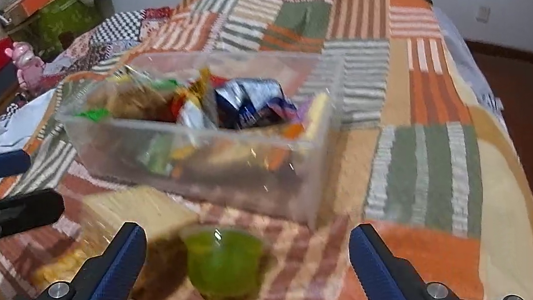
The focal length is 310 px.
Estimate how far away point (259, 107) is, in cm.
27.6
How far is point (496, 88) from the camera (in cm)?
112.8
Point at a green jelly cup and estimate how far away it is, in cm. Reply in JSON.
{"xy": [223, 258], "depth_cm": 17.4}
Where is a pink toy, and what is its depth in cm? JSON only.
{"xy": [29, 65], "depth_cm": 89.8}
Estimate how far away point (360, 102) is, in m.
0.366
